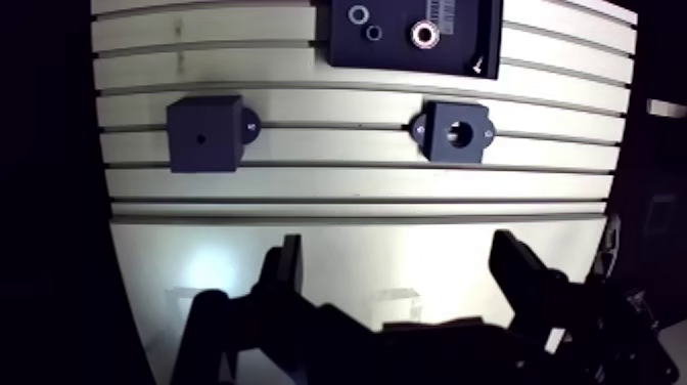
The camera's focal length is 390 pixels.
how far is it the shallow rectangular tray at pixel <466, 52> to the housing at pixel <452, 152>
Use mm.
128
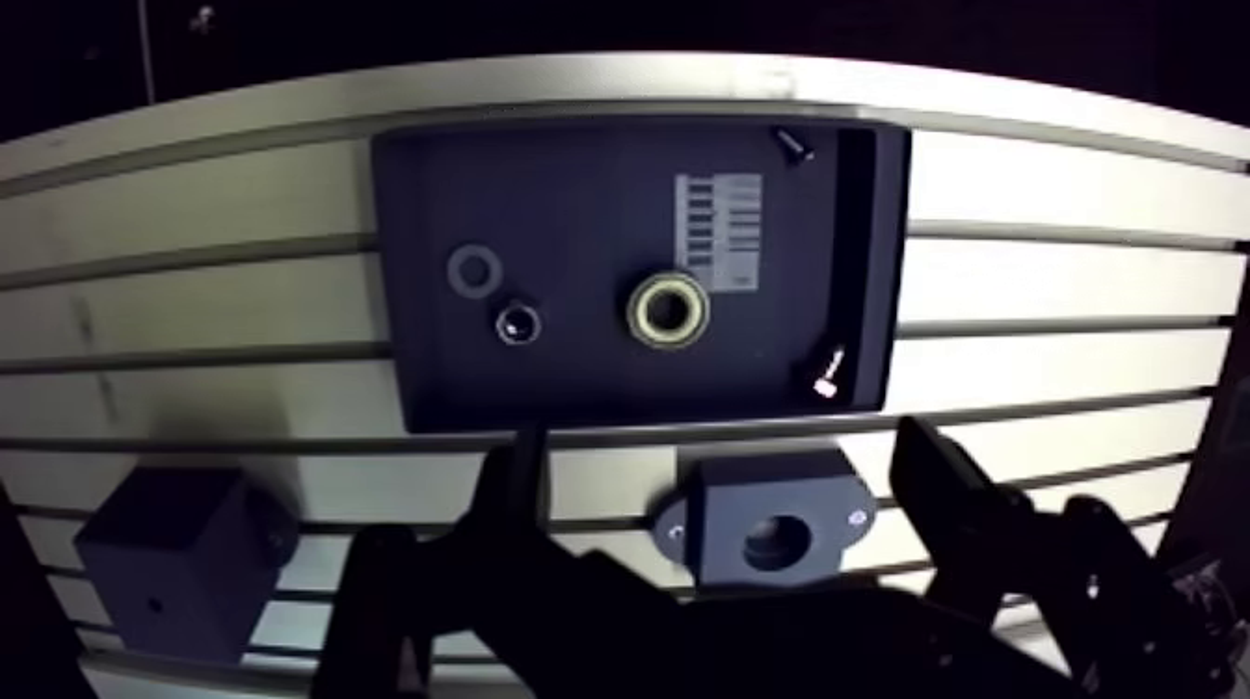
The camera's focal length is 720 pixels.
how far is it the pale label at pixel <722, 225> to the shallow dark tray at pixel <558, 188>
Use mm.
69
